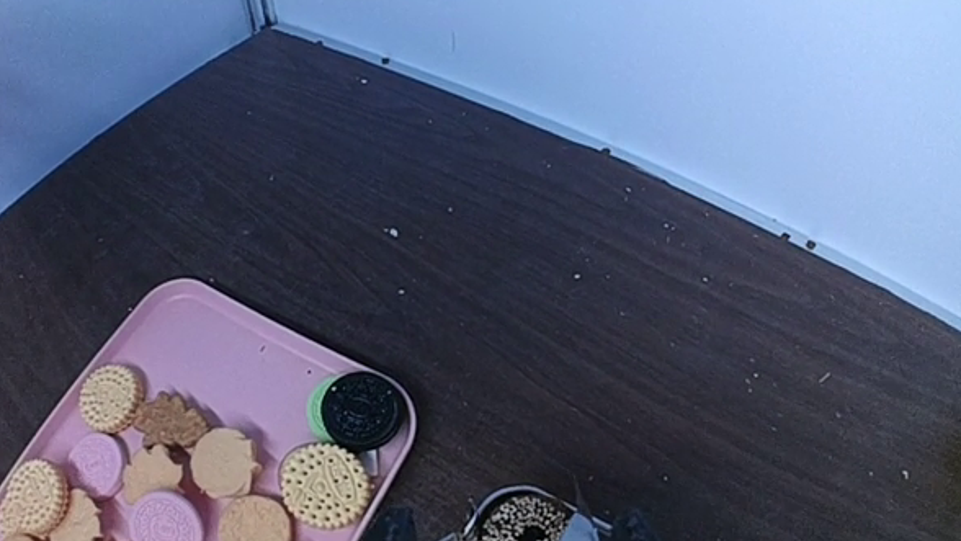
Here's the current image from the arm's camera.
- Would shifting the gripper slightly leftward, as seen by the camera, bring it nearer to the round golden cookie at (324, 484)?
a) no
b) yes
- b) yes
- The pink tray at (196, 345) would end up on which side, left or right, if the picture were turned through 180°?
a) left
b) right
- b) right
- Should a person facing the camera turn left to look at the round golden cookie?
a) no
b) yes
- a) no
